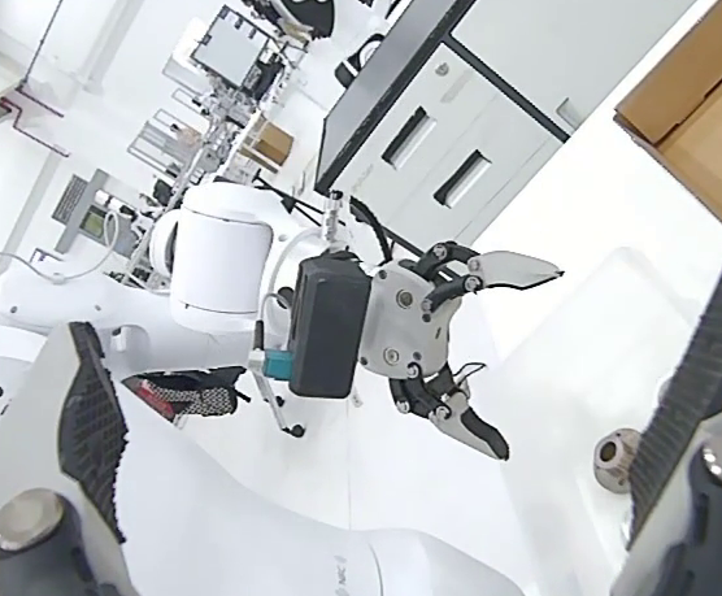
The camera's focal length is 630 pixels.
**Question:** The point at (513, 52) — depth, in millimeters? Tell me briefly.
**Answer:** In this image, the depth of the point at (513, 52) is roughly 1024 mm.

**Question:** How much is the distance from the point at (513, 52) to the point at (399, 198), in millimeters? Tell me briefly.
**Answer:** The point at (513, 52) and the point at (399, 198) sit about 324 mm from each other.

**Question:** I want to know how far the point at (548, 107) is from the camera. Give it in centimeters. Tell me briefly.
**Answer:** Along the camera's viewing axis, the point at (548, 107) is 107.9 cm out.

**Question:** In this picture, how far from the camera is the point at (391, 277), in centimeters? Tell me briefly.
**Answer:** Relative to the camera, the point at (391, 277) sits at a depth of 39.5 cm.

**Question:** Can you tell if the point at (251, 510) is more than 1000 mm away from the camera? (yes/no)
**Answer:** no

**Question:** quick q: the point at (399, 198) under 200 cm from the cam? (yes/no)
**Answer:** yes

